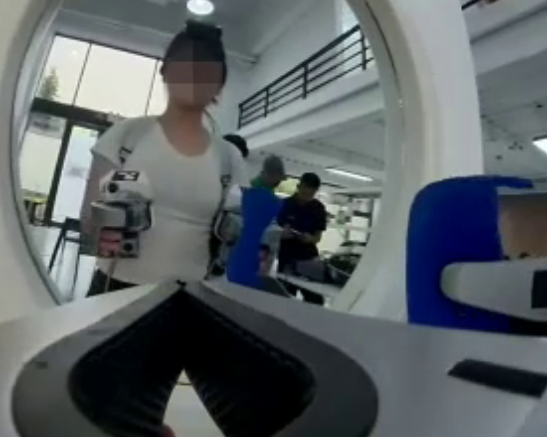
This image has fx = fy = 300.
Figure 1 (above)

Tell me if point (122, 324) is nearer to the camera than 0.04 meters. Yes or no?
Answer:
No
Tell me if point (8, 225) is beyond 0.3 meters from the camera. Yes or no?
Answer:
No
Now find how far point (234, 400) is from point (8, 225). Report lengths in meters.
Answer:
0.202 meters
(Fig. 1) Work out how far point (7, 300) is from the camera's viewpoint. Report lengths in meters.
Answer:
0.172 meters
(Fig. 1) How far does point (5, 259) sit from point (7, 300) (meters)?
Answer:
0.034 meters
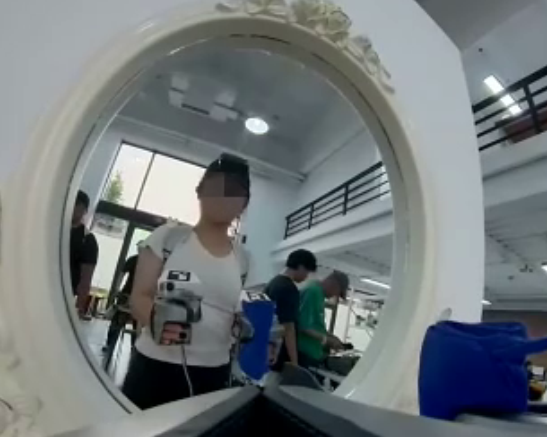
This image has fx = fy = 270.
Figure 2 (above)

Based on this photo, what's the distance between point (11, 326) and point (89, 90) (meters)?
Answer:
0.247 meters
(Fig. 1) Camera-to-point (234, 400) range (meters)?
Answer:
0.097 meters
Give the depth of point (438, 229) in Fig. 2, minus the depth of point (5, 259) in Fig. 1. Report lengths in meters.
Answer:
0.215 meters
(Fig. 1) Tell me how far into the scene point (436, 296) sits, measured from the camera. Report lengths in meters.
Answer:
0.184 meters
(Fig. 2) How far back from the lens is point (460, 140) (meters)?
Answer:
0.569 meters
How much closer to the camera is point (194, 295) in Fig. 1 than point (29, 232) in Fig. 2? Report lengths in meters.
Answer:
0.088 meters
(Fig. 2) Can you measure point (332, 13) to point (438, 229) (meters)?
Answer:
0.374 meters
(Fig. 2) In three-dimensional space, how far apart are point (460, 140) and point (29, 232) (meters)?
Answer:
0.779 meters
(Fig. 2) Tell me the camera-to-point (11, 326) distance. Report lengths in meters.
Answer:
0.169 meters
